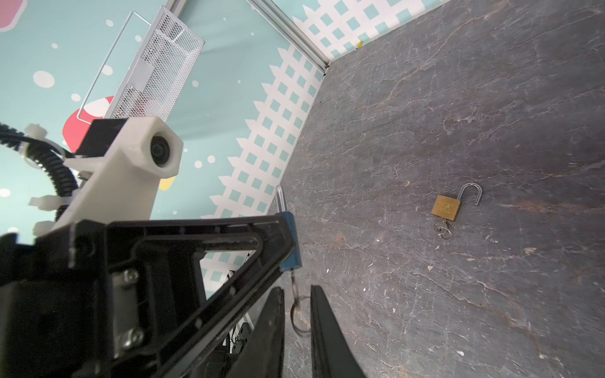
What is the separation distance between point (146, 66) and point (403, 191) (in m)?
0.495

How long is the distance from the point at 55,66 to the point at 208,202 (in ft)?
1.358

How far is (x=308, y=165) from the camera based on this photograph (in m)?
0.558

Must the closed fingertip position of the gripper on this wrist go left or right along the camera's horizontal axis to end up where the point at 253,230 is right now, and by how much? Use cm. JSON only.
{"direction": "left", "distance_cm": 1.9}

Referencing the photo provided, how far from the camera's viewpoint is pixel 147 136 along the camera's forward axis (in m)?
0.129

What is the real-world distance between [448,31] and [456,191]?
0.912ft

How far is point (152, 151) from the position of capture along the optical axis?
0.135 metres

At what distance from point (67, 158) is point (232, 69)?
56.7 cm

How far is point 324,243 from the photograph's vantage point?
40.7cm

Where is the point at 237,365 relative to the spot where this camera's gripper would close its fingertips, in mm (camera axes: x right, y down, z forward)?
(-15, -3, -37)

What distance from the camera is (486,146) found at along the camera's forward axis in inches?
10.02

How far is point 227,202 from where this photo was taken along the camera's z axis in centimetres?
65.8

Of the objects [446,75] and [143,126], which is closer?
[143,126]

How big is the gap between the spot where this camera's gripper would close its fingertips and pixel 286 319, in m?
0.372

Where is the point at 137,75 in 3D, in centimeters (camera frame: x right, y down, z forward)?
(-29.2, -18.1, 38.7)

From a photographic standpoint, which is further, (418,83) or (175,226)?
(418,83)

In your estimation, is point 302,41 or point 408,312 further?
point 302,41

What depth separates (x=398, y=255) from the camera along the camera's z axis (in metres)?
0.288

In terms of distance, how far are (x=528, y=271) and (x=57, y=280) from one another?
0.322 metres

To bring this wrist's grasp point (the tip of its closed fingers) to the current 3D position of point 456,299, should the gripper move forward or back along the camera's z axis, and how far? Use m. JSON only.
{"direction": "forward", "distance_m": 0.130}

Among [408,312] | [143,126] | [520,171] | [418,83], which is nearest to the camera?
[143,126]

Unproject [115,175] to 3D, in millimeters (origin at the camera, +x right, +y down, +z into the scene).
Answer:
(-105, -3, 122)

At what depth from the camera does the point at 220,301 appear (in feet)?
0.285

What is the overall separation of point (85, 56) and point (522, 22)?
0.777 meters

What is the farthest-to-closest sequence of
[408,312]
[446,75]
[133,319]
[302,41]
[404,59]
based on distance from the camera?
1. [302,41]
2. [404,59]
3. [446,75]
4. [408,312]
5. [133,319]

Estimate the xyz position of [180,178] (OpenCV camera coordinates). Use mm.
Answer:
(-322, -6, 584)

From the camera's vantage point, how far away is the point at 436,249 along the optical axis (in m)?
0.256
